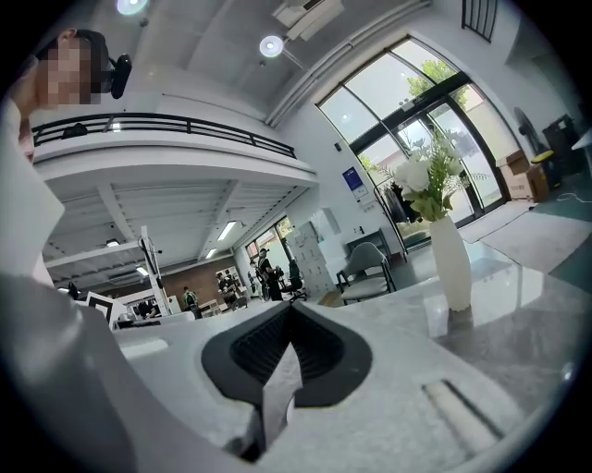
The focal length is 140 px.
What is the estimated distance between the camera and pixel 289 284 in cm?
423.5

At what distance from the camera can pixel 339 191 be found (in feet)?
9.836

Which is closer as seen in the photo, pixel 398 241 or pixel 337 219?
pixel 398 241

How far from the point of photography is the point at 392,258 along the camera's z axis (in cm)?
245.7

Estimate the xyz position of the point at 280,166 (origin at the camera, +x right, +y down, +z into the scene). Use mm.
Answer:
(-237, -1271, 2454)

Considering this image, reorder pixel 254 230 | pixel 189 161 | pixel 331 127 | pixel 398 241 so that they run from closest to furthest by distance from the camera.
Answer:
pixel 189 161 < pixel 398 241 < pixel 331 127 < pixel 254 230

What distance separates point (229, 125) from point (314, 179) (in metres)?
2.311

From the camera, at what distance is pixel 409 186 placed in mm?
202

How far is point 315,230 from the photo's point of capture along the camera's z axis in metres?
3.229

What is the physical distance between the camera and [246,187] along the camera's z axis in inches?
107.99

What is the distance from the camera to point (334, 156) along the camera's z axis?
2.909 m

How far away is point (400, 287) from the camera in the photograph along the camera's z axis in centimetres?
162.6

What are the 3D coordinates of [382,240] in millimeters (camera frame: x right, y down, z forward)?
(1727, 113, 2456)

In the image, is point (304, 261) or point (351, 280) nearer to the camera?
point (351, 280)

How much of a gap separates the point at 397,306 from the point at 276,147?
12.143 feet

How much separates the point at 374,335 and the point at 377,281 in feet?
3.442

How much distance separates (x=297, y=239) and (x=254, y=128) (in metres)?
3.069
